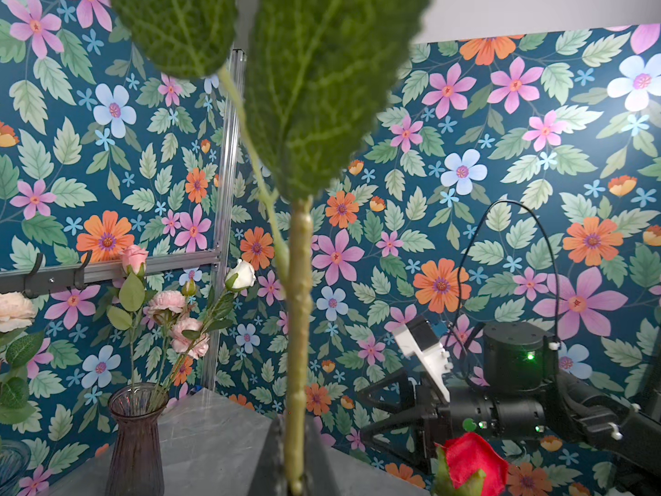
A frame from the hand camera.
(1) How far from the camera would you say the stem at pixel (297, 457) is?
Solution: About 6.9 cm from the camera.
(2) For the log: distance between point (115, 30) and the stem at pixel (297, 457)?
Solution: Roughly 74.2 cm in a straight line.
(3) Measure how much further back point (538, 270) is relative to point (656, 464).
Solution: 30.4 cm.
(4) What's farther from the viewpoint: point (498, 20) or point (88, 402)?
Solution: Point (498, 20), by depth.
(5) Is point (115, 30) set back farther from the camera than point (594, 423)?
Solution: Yes.
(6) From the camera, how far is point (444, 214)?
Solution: I'd estimate 73.5 cm.
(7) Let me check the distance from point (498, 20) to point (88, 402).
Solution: 116.7 cm or so.
